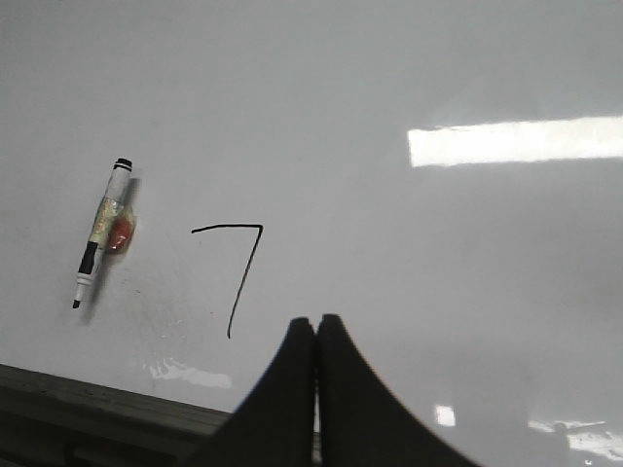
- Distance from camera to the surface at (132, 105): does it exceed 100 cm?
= nope
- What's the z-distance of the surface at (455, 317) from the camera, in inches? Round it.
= 13
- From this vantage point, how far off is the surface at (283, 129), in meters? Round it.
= 0.42
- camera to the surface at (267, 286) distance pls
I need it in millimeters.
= 374
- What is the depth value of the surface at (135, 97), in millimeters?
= 496
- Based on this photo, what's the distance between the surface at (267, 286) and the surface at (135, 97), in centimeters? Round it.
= 26
